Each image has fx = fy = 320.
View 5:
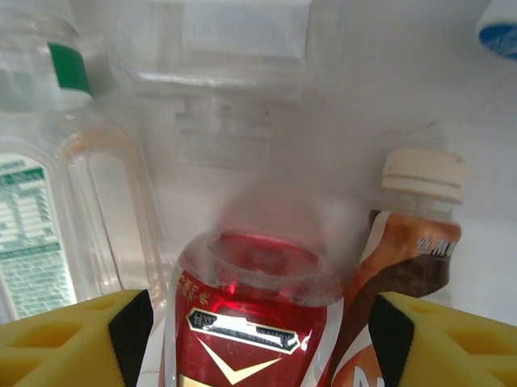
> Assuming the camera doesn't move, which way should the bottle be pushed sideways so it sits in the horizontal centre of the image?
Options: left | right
left
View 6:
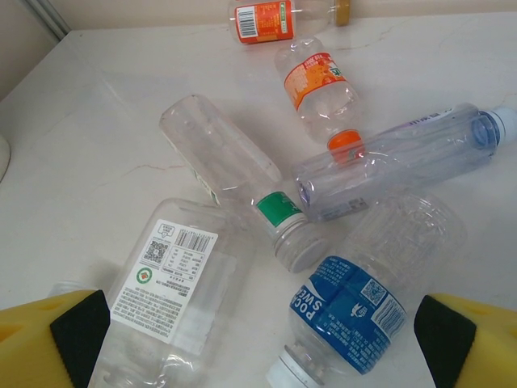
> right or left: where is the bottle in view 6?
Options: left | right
right
